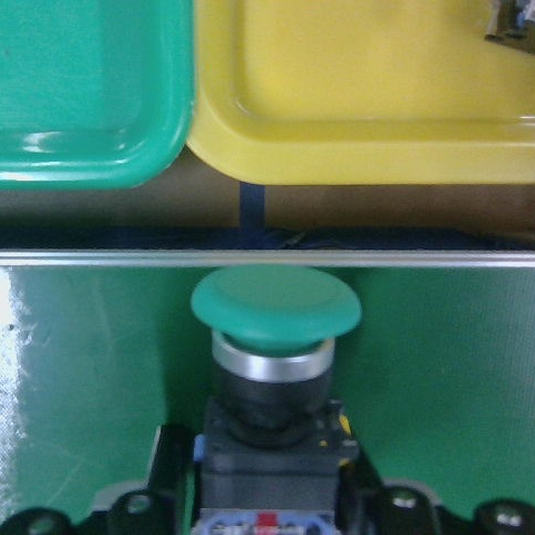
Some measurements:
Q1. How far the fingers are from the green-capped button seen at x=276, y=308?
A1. approx. 6.3 centimeters

